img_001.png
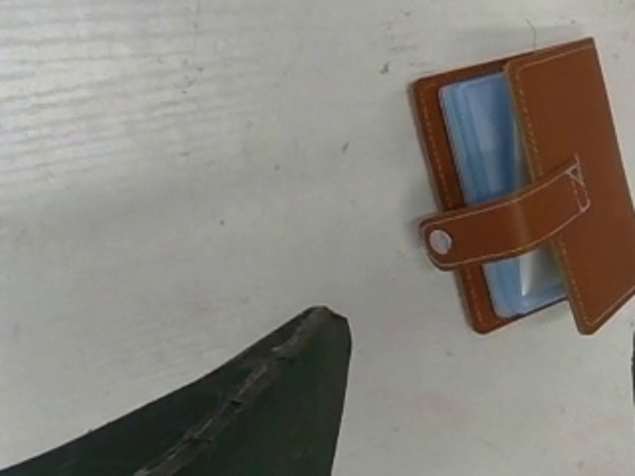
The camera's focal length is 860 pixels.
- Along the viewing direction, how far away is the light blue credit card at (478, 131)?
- ~0.315 m
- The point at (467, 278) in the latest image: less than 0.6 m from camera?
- Yep
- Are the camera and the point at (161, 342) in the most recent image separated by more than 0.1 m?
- Yep
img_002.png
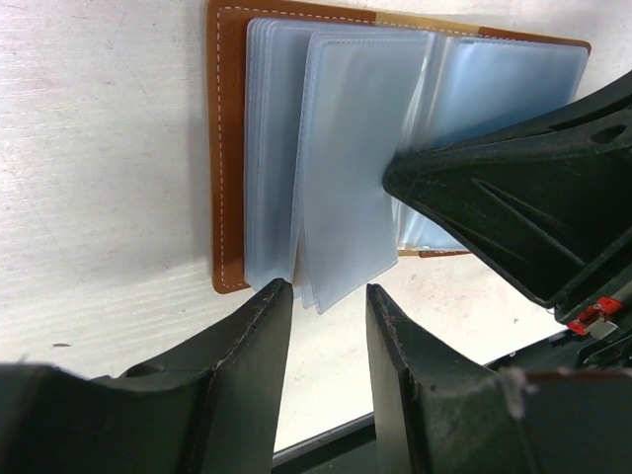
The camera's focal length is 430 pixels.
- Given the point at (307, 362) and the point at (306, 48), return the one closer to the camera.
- The point at (306, 48)
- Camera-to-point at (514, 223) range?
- ~0.155 m
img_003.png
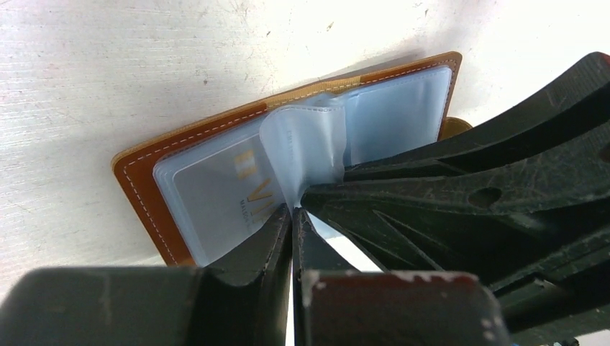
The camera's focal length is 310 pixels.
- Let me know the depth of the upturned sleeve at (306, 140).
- ~0.132 m
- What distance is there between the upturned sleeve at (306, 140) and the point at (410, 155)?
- ~0.047 m
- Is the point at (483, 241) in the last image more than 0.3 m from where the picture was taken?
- Nope
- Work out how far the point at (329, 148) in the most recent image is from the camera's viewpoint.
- ~0.138 m
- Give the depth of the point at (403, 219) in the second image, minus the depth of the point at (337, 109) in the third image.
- 0.062 m
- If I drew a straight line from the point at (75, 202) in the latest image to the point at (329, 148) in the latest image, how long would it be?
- ~0.097 m
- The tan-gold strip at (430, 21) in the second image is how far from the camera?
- ~0.158 m
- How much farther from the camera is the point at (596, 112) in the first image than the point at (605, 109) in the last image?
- 0.231 m
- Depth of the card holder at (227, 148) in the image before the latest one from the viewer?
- ~0.149 m
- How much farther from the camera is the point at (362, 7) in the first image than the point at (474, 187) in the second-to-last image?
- 0.170 m
